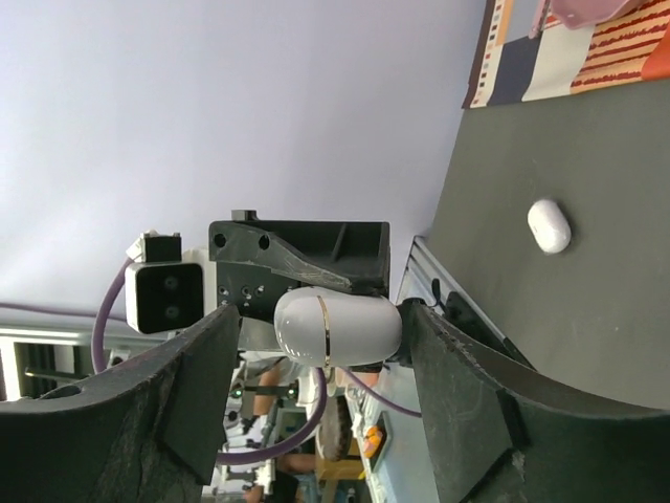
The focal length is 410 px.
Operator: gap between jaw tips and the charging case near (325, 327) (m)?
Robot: about 0.010 meters
